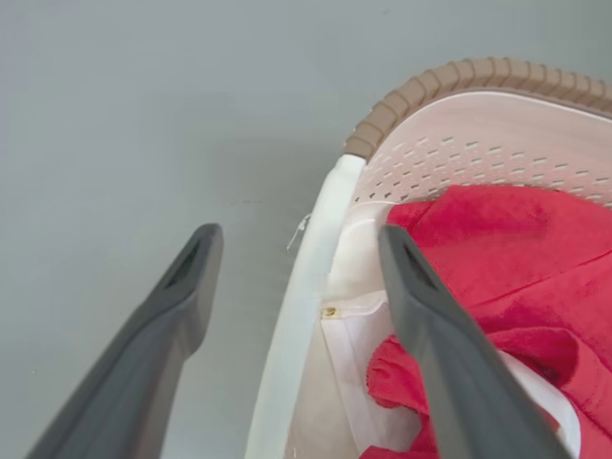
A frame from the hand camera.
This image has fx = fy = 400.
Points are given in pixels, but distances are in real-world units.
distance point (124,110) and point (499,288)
I'd say 23.1 centimetres.
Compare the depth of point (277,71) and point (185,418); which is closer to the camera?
That's point (185,418).
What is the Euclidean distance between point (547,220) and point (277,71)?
Somewhere around 18.1 centimetres.
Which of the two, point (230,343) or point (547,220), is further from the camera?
That's point (230,343).
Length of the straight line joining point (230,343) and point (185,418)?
Close to 4.8 centimetres.
